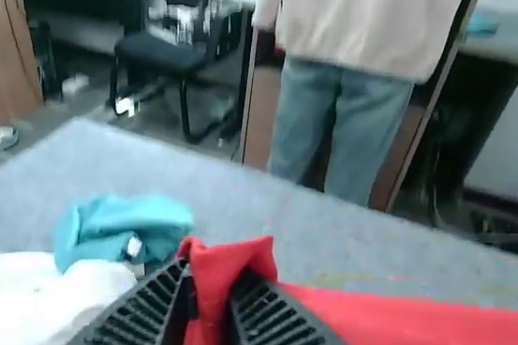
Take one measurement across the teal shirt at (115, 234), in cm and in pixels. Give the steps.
Actual size ≈ 14.7 cm
Edge pixels: (54, 234), (187, 234)
Apparent size = 187 − 54 = 133 px
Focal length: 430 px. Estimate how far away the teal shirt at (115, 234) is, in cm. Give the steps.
Distance = focal length × actual size / apparent size = 430 × 14.7 / 133 = 47.5 cm
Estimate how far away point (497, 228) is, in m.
1.682
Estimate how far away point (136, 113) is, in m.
2.227
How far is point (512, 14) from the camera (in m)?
1.532
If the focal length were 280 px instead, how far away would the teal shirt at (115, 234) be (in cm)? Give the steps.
Distance = focal length × actual size / apparent size = 280 × 14.7 / 133 = 30.9 cm
